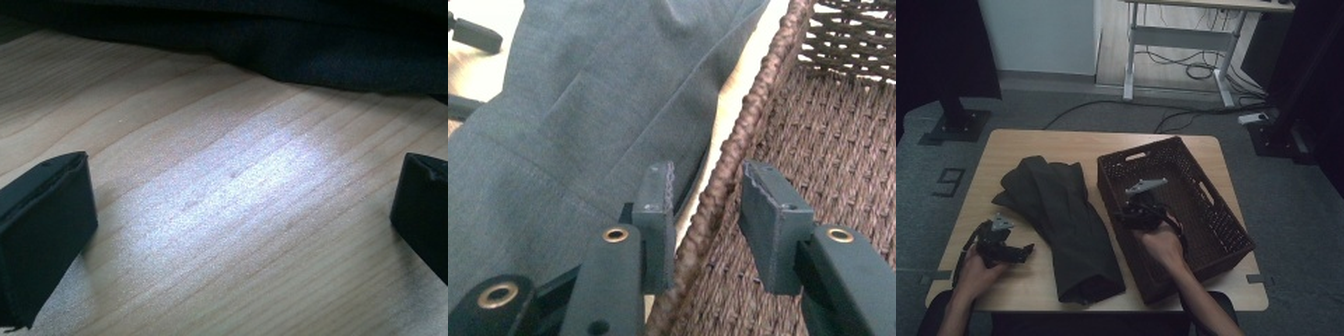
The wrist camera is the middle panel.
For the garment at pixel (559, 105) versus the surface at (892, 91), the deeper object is the surface at (892, 91).
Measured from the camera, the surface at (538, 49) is 8 in away.
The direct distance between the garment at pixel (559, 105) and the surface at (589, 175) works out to 2 in.
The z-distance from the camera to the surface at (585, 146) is 7 in.
